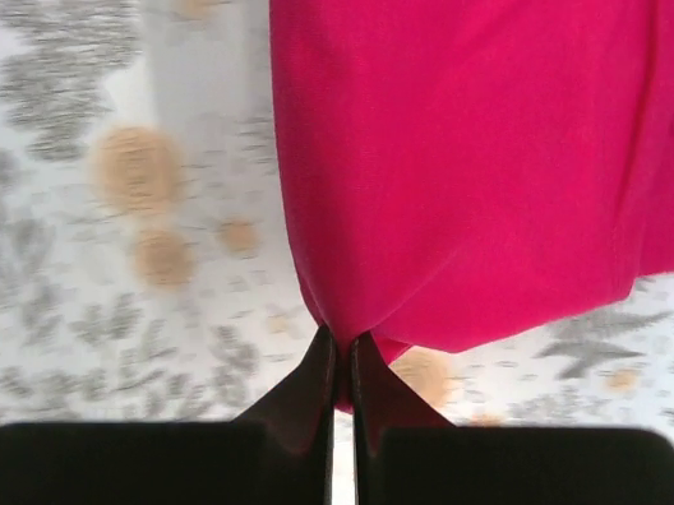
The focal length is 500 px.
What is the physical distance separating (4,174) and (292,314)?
5.79 inches

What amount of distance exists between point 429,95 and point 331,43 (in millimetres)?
49

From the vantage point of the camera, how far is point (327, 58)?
0.631 ft

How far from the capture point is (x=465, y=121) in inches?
8.75

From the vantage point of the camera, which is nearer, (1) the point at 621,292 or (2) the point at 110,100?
(2) the point at 110,100

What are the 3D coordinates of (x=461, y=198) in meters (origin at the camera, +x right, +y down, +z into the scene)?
(0.057, -0.025, 0.228)

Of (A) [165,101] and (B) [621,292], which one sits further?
(B) [621,292]

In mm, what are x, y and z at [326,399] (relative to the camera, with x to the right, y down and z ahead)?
(-2, 27, 89)

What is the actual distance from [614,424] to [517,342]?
82 mm

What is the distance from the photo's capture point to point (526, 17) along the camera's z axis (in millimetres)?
216

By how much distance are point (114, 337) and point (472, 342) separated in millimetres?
179

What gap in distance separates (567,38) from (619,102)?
39 millimetres

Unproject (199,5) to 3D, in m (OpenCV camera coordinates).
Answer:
(-0.060, -0.107, 0.222)

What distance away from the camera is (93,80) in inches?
8.88

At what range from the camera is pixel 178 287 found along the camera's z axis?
0.247 m

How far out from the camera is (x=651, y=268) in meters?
0.253

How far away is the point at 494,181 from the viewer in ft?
0.752

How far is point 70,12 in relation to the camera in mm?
219

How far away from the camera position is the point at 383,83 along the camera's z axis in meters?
0.206

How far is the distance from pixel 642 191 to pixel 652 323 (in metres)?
0.078

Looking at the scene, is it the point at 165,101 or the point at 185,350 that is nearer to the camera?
the point at 165,101
